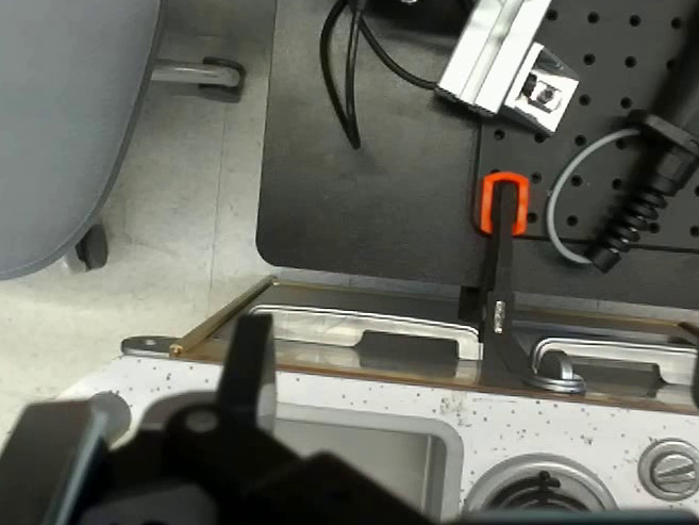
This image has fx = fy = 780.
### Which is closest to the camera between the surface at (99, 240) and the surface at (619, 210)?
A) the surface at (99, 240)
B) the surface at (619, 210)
B

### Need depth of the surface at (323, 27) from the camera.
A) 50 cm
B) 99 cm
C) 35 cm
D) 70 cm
A

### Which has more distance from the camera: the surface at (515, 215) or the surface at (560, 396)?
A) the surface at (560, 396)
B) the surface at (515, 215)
A

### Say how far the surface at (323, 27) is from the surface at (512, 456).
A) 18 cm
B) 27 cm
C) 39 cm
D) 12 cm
C

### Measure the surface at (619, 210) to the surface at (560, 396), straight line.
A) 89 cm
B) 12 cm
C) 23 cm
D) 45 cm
C

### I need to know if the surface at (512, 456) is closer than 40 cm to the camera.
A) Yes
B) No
B

